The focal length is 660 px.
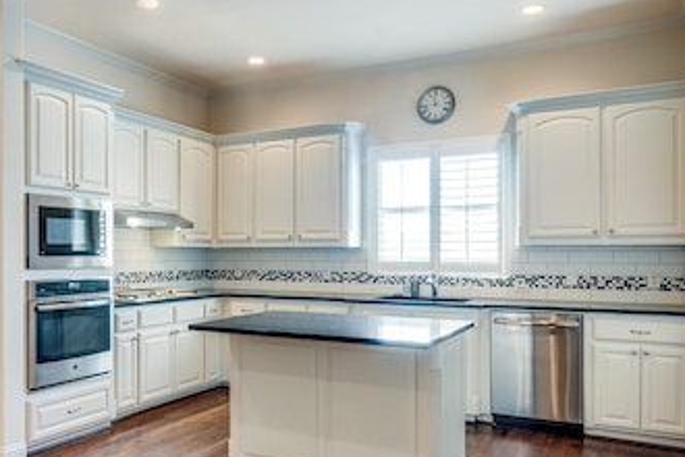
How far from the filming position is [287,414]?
11.7 feet

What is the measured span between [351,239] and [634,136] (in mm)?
2312

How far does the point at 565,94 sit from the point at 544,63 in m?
0.40

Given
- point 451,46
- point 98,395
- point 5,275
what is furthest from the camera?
point 451,46

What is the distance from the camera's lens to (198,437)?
4.43 m

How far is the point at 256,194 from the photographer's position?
634 centimetres

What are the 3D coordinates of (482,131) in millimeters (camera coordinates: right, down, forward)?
(1142, -808, 5922)

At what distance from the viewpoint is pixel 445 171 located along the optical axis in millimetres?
6054

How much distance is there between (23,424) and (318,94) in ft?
13.5

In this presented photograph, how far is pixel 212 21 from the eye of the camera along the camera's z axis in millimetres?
4933

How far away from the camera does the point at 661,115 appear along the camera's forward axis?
16.4 feet

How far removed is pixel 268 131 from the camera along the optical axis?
6270 millimetres

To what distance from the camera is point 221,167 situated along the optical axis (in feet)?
21.3

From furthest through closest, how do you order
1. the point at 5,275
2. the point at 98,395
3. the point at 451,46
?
1. the point at 451,46
2. the point at 98,395
3. the point at 5,275

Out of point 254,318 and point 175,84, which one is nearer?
point 254,318

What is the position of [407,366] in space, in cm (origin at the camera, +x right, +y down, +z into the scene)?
(30, 68, 328)

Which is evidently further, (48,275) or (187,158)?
(187,158)

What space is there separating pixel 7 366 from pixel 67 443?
0.79m

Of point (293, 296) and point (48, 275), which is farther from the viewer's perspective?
point (293, 296)

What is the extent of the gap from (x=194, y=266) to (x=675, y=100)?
4.31 metres

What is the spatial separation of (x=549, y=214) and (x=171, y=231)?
3.18 m

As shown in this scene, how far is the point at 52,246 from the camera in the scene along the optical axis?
4.05m

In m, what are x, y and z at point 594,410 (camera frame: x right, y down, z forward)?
(1.72, 1.28, 4.90)
